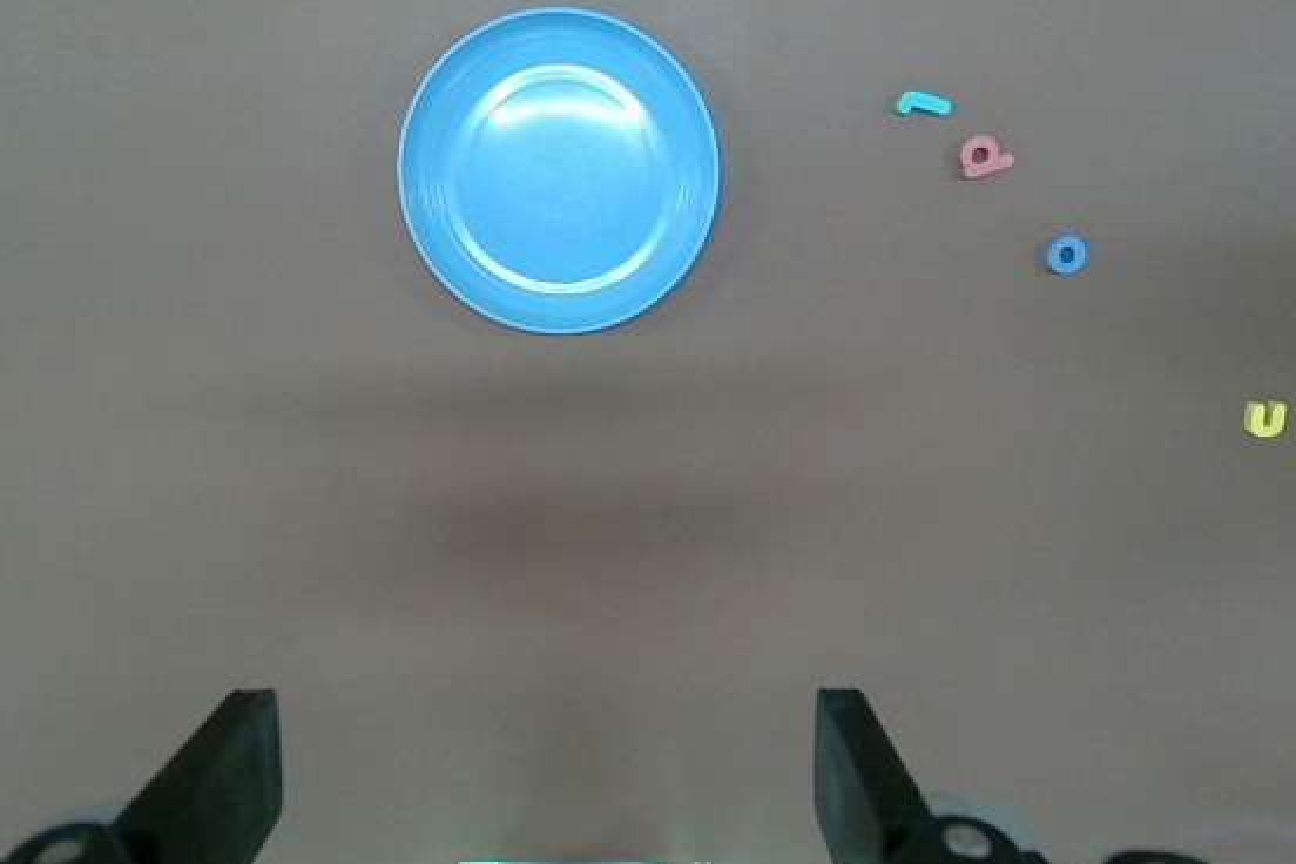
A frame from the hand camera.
Question: Verify: width of the blue plate > 10 centimeters?
a. No
b. Yes
Answer: b. Yes

